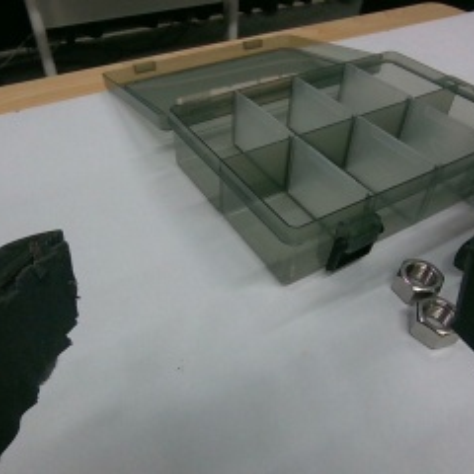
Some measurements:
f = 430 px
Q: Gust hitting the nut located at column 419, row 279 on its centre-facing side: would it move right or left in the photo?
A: Right
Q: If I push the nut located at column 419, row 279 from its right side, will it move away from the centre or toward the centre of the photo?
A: Toward the centre
